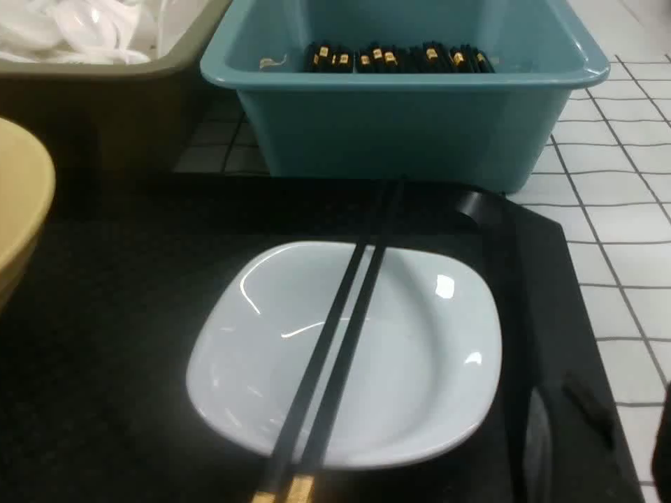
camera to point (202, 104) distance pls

47.9 centimetres.

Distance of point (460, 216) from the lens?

39.2 centimetres.

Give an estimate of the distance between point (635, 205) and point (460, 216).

12.0 centimetres.

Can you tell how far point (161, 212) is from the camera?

40.4 centimetres.

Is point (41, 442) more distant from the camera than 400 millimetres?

No.

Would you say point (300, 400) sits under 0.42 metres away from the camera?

Yes.

